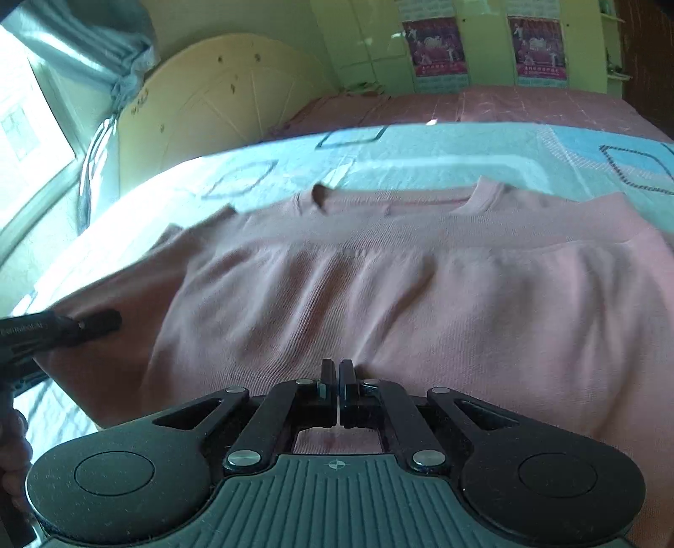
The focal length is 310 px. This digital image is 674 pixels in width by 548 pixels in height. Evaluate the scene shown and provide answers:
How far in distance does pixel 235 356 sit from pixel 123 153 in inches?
39.39

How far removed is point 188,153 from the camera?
1016 millimetres

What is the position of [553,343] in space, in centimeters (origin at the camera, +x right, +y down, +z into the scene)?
(11.5, 2.7, 13.7)

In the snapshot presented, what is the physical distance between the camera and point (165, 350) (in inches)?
7.86

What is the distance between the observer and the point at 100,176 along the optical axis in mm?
721

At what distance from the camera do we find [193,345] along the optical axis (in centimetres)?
19.7

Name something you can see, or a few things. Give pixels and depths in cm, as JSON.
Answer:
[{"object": "cream headboard", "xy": [219, 110], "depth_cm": 110.8}, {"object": "pink knit sweater", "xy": [379, 287], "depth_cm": 19.0}]

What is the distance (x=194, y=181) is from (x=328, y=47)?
82.38 inches

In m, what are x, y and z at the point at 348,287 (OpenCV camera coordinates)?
(0.007, -0.003, 0.200)

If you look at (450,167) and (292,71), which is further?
(292,71)

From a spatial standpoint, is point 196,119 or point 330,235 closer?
point 330,235

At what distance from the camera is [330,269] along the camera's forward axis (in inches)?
8.36

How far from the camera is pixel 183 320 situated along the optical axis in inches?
8.56

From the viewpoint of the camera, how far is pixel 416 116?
1.26 meters

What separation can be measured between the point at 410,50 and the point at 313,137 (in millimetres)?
1921

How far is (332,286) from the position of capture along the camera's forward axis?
0.664ft

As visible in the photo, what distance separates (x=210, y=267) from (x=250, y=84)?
140.3 centimetres

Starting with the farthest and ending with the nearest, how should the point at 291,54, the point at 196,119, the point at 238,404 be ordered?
the point at 291,54
the point at 196,119
the point at 238,404
